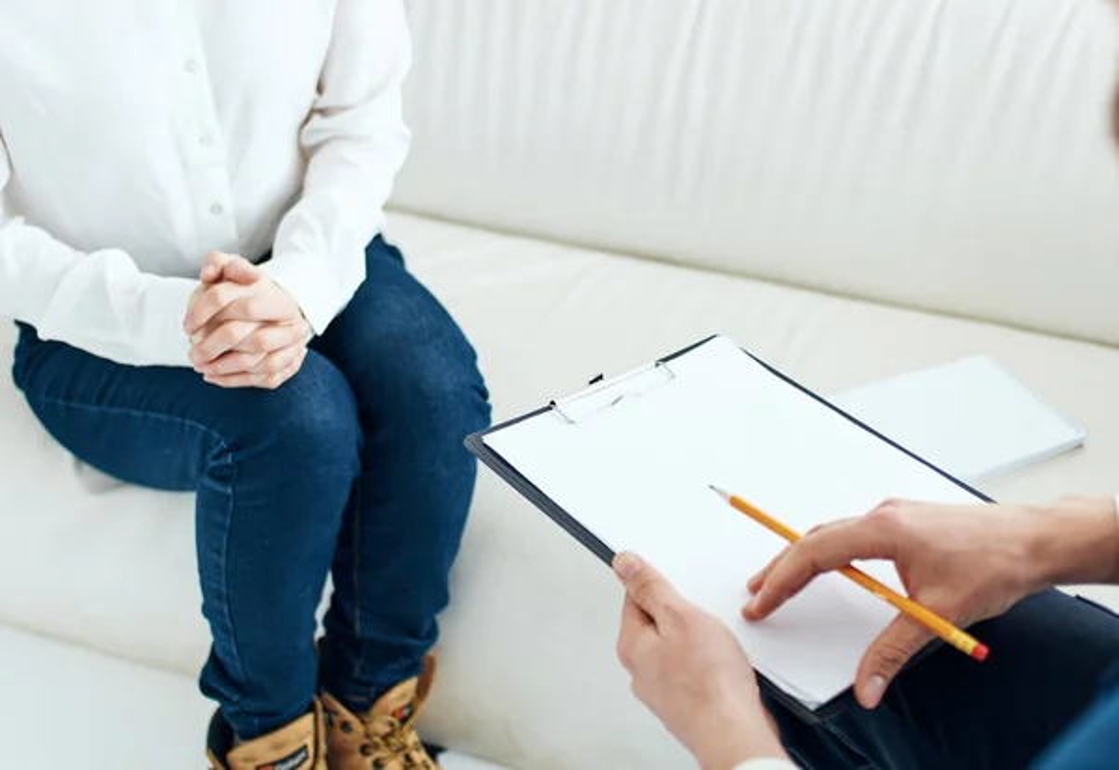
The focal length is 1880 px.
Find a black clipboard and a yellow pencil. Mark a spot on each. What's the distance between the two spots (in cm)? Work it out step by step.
Black clipboard: at (608, 554), depth ≈ 108.5 cm
Yellow pencil: at (871, 584), depth ≈ 102.7 cm
Offset across the image ≈ 14.3 cm
Depth offset = 108.5 - 102.7 = 5.8 cm
Total distance = √(offset across the image² + depth offset²) = √(14.3² + 5.8²) = 15.4 cm
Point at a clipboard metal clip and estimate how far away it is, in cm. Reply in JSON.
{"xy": [612, 392], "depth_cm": 119.3}
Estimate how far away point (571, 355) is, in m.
1.51
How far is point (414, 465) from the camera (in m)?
1.26
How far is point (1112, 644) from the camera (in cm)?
107.7
